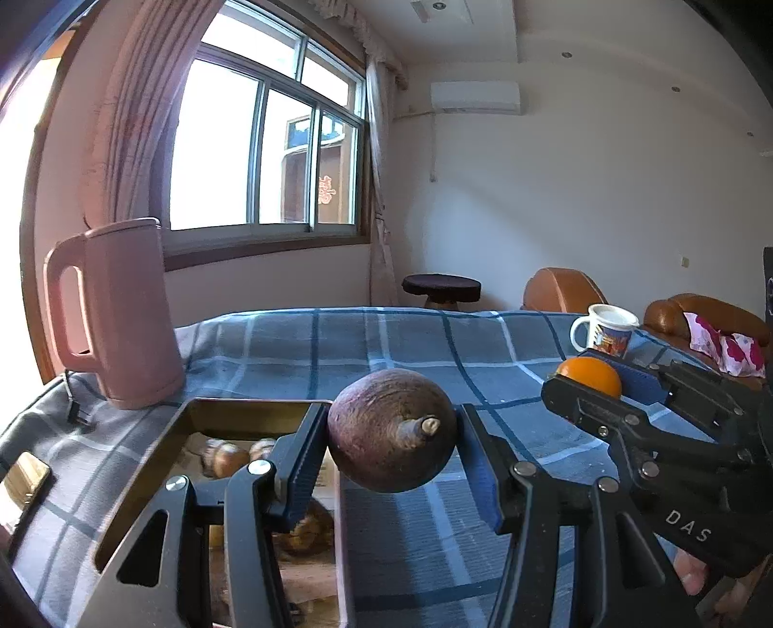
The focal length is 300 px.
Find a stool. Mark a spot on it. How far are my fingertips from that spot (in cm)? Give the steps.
Where the fingertips would meet: at (388, 410), depth: about 13.1 cm
Stool: at (442, 287), depth: about 212.5 cm
Forward = object depth - fingertip depth = 212.5 - 13.1 = 199.4 cm
Right of the fingertips: about 39.0 cm
Down from the fingertips: about -36.9 cm
Distance = sqrt(forward^2 + right^2 + down^2) = sqrt(199.4^2 + 39.0^2 + (-36.9)^2) = 206.5 cm
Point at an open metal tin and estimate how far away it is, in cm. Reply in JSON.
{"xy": [251, 408], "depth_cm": 24.5}
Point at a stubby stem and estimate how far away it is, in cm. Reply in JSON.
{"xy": [429, 427], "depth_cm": 8.6}
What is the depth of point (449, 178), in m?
2.351
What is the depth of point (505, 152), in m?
2.080
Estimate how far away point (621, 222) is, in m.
1.848
